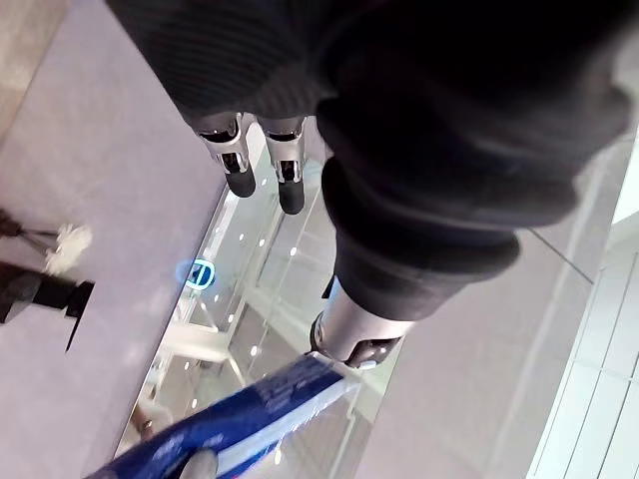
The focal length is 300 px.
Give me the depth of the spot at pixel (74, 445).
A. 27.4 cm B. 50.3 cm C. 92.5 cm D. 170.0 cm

B.

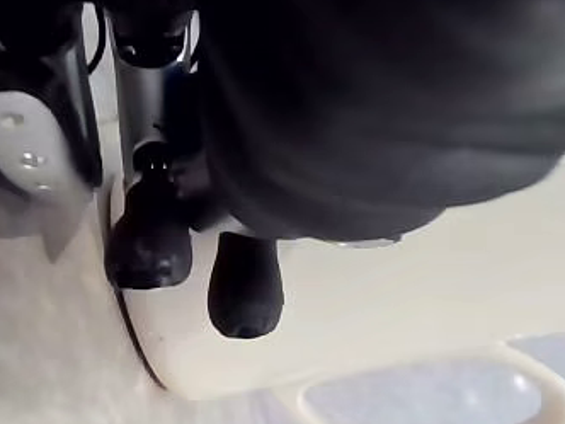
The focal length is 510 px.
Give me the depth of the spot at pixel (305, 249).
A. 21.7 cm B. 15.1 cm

B.

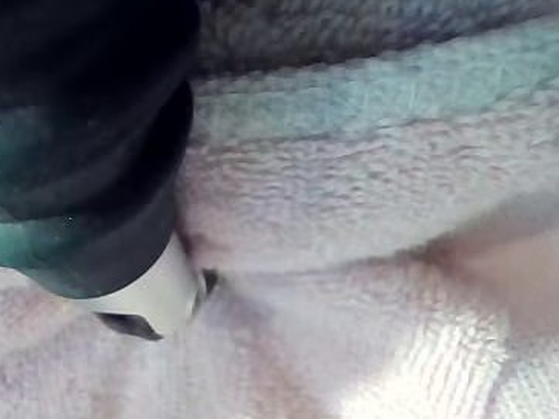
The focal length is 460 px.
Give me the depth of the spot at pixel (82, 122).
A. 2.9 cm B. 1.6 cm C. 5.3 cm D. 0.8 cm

C.

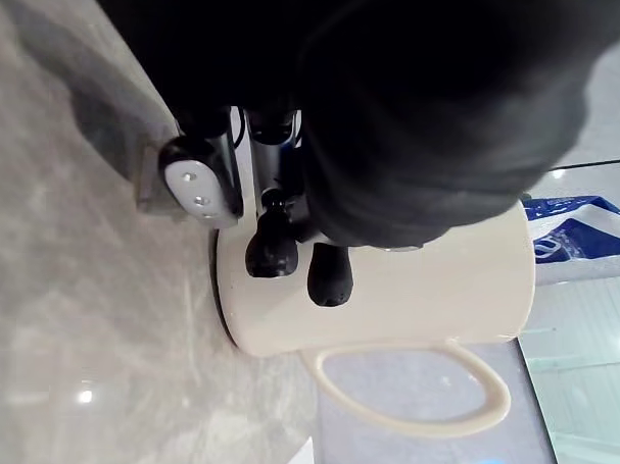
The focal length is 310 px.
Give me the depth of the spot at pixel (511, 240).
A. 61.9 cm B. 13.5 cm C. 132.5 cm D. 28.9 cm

B.

